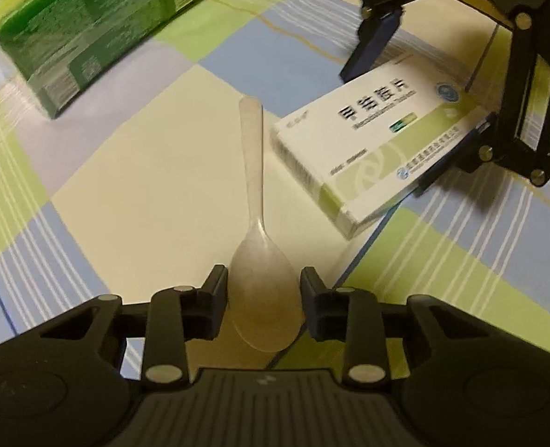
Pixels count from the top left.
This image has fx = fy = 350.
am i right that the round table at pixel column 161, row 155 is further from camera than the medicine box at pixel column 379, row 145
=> Yes
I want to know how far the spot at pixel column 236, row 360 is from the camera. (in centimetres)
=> About 15.1 centimetres from the camera.
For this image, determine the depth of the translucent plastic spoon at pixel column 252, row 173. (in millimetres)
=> I'd say 189 millimetres.
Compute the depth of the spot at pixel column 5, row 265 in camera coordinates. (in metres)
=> Roughly 0.167 metres.
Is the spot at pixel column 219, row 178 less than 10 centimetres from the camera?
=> No
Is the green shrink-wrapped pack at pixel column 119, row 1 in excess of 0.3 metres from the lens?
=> No
